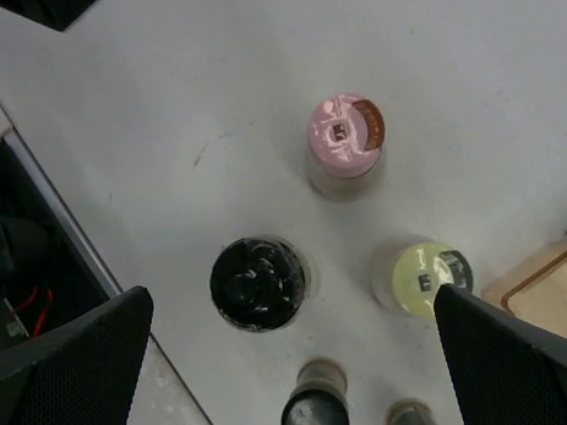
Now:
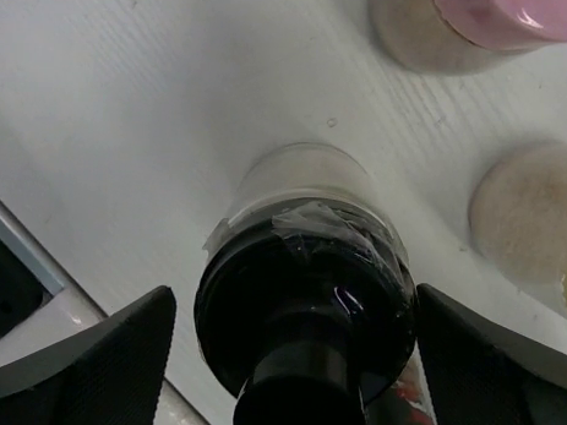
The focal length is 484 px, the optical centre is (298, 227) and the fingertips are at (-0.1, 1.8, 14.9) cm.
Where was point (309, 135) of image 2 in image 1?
[278, 231]
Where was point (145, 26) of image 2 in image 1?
[197, 178]
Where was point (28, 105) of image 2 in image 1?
[134, 217]
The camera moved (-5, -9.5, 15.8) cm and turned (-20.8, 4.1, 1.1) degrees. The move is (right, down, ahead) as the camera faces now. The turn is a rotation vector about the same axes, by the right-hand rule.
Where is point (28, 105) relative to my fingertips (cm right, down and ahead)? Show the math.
In image 1: (134, 217)
Lens distortion: small
Corrected for the turn = (134, 217) rotated by (20.8, -4.1, -1.1) degrees = (77, 32)
Parallax in y = 32 - 105 = -73 px
Pixels from centre = 32 - 227 = -195 px
Depth = (focal length · move down - pixels from centre · move ahead) / parallax = (484 · (-9.5) - (-195) · 15.8) / (-73) = (-4598 - (-3081)) / (-73) = -1517 / (-73) = 20.8 cm
Right of the camera ≈ -11.8 cm
Down from the camera ≈ -5.3 cm
Offset = (right, down, depth) - fingertips = (-11.8, -5.3, 20.8) - (-0.1, 1.8, 14.9) = (-11.7, -7.1, 5.9) cm
Would the fingertips close on that exact spot? no
